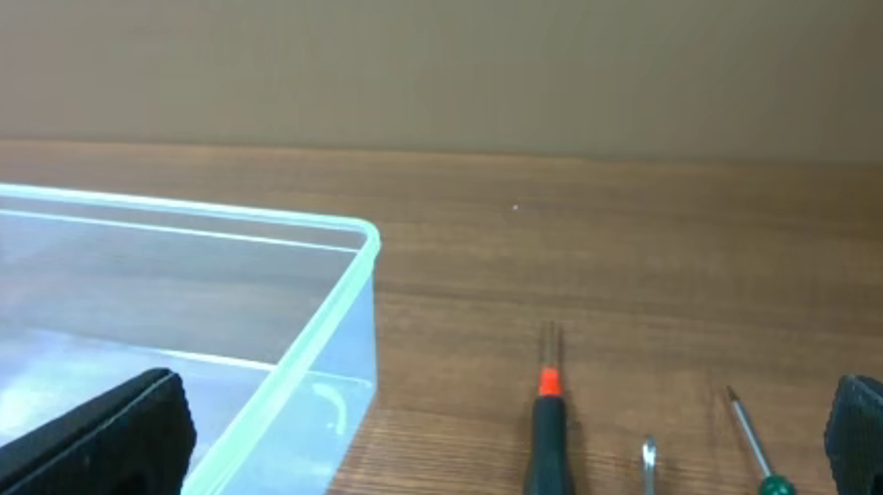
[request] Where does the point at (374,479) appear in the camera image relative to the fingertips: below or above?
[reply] The point at (374,479) appears below the fingertips in the camera image.
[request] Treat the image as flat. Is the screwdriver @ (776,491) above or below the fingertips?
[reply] In the image, the screwdriver @ (776,491) is below the fingertips.
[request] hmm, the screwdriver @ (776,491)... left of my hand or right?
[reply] From what I can see, right.
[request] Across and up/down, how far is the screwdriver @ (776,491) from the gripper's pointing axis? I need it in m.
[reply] It's 0.115 m right and 0.178 m down in the gripper's frame.
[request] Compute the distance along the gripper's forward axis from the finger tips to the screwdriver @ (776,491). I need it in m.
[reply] 0.130 m along the approach axis.
